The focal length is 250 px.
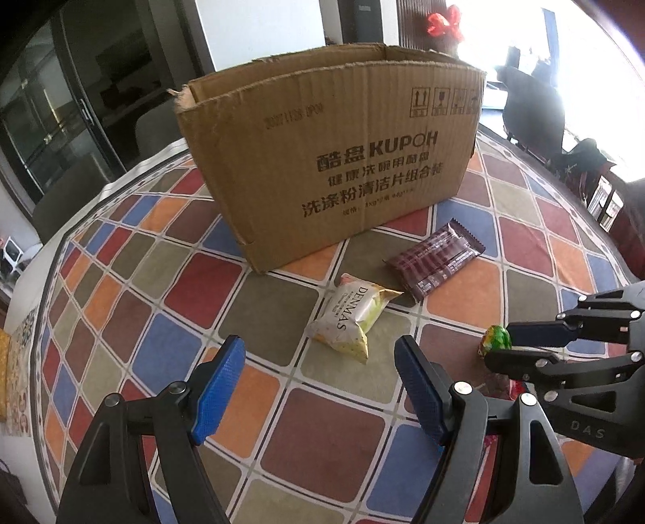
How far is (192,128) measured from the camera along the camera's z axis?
0.308 feet

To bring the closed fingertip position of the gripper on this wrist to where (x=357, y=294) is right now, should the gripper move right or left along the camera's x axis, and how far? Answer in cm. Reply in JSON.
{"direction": "right", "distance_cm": 2.5}

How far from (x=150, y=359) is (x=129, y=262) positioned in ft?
0.494

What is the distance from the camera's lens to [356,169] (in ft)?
0.516

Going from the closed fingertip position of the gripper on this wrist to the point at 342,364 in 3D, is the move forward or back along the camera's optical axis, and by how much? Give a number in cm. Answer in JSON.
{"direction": "forward", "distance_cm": 3.2}

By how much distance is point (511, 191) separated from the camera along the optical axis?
9.36 inches

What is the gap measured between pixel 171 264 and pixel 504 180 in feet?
1.406

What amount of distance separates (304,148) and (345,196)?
5.5 cm

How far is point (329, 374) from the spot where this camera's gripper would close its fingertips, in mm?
45

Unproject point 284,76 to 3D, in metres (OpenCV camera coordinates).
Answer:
(-0.017, -0.095, 0.091)

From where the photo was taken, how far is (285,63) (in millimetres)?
180

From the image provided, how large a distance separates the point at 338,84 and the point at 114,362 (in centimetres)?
30.1

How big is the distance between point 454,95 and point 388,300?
164 millimetres

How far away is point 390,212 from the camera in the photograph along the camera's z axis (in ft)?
0.696

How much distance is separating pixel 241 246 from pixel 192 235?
12.5 cm

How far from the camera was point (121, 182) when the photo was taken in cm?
42.3

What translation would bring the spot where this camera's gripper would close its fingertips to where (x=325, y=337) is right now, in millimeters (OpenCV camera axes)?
(4, 6, 26)

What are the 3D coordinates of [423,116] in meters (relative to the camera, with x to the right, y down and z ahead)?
(0.073, -0.110, 0.136)

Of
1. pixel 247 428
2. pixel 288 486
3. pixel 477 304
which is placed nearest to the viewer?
pixel 288 486

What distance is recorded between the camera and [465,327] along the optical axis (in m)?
0.162

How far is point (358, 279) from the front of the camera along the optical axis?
182 mm

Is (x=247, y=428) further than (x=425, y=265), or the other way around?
(x=425, y=265)

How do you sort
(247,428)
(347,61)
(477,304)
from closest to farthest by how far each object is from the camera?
(247,428)
(477,304)
(347,61)

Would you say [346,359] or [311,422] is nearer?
[311,422]

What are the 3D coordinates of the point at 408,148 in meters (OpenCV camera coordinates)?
(0.065, -0.092, 0.157)

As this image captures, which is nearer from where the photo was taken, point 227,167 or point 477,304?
point 227,167

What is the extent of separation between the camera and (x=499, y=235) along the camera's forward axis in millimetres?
204
